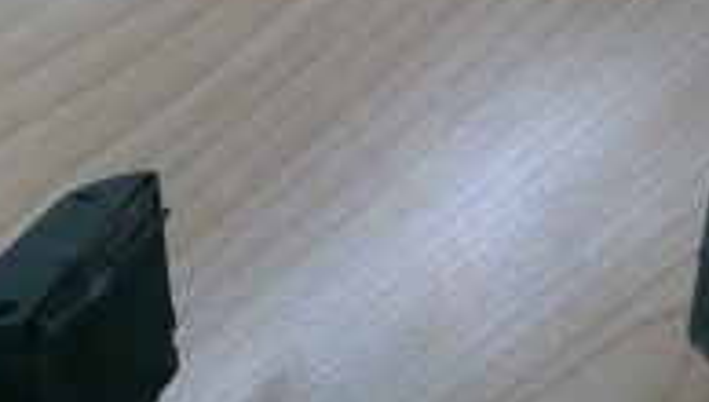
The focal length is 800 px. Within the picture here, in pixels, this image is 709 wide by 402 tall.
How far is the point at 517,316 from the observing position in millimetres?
141

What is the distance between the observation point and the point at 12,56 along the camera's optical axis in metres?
0.174

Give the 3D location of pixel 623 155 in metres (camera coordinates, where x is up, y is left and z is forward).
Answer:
(0.009, -0.053, 0.154)

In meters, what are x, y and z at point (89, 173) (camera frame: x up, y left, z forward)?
(0.005, 0.053, 0.160)

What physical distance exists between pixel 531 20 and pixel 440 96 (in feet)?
0.090

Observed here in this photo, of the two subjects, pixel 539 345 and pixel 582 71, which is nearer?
pixel 539 345

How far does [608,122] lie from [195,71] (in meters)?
0.086

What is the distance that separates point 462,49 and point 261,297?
0.220 feet

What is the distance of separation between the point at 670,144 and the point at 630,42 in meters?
0.025

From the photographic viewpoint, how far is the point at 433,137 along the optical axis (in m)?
0.159

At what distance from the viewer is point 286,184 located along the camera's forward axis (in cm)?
15.6

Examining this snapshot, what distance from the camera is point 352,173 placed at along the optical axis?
0.156 meters

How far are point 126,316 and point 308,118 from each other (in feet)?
0.257

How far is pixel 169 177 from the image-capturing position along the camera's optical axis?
159 millimetres

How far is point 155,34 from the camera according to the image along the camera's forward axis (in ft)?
0.572

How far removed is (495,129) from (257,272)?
0.179 feet

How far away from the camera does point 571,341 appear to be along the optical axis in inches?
5.45

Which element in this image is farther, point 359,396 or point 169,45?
point 169,45

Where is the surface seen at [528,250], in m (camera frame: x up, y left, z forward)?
(-0.009, -0.032, 0.147)

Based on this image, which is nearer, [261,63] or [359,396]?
[359,396]

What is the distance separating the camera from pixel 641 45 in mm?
165
